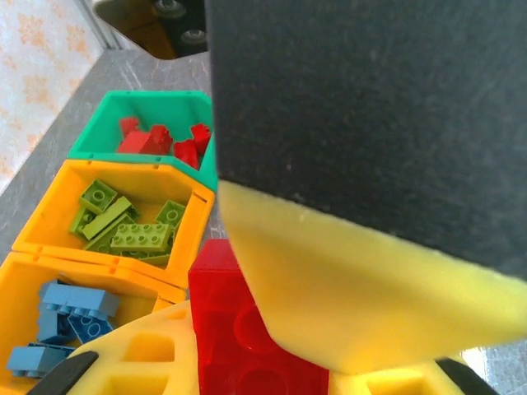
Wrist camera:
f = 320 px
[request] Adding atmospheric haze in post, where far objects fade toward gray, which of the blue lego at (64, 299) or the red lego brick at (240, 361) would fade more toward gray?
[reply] the blue lego
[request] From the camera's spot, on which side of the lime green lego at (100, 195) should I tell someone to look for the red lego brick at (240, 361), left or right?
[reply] right
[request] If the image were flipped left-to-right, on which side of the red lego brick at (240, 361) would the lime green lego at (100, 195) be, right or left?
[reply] right
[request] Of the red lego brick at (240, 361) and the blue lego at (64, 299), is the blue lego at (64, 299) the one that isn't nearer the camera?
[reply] yes
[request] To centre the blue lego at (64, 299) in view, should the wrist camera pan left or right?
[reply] left
